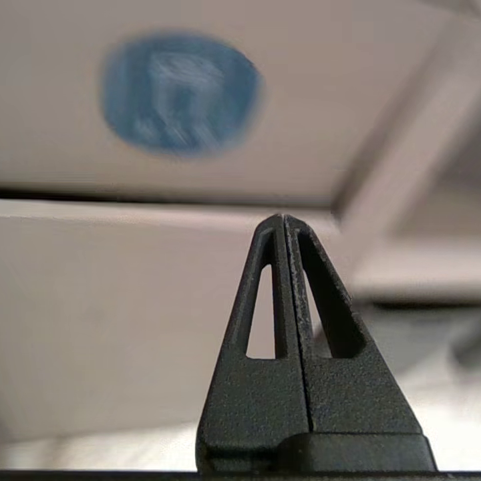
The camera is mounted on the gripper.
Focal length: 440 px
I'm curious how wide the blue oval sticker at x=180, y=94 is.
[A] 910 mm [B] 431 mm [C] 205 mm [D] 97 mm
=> D
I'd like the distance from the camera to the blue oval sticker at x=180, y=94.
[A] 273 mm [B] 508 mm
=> A
